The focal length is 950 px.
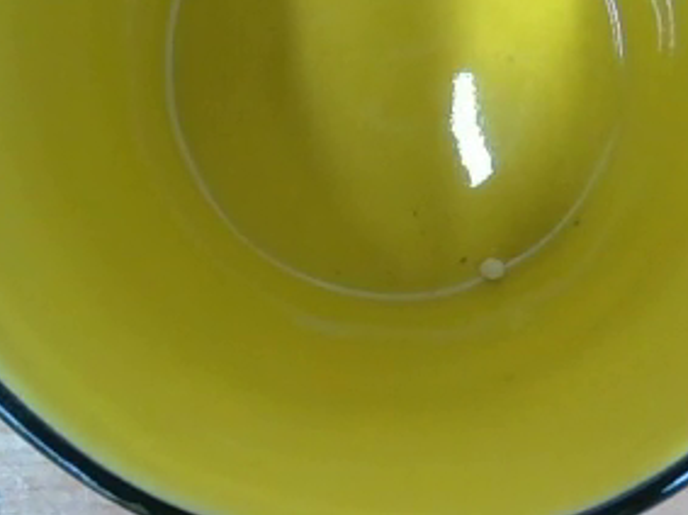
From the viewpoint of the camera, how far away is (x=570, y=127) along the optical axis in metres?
0.14

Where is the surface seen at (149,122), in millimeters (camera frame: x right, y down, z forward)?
(-26, -18, 132)

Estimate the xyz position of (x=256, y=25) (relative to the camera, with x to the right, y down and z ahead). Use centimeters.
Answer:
(-1.2, -3.4, 14.2)

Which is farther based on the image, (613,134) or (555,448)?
(613,134)

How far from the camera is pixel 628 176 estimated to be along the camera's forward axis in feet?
0.41

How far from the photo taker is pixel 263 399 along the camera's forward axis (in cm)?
10.5

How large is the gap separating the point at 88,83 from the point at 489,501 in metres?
0.07

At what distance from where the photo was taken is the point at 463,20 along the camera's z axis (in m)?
0.14

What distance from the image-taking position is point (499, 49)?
14.1cm

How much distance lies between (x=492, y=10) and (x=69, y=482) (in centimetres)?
11.5

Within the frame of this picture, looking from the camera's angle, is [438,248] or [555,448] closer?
[555,448]

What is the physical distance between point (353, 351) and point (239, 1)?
0.06 metres

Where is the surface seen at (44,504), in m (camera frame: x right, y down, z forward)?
(-0.056, 0.047, 0.181)

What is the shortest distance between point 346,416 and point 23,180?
0.137 feet

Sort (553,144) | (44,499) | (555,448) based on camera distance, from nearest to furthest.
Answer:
1. (555,448)
2. (553,144)
3. (44,499)

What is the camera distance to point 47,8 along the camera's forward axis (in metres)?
0.11

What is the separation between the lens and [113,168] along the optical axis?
0.391ft

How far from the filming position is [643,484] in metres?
0.08

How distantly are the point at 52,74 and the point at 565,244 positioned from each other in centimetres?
7.0

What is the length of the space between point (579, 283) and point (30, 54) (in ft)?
0.23

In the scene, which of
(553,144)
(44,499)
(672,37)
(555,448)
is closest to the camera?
(555,448)

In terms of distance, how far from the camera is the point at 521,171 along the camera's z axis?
0.14 meters

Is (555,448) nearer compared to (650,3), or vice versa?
(555,448)
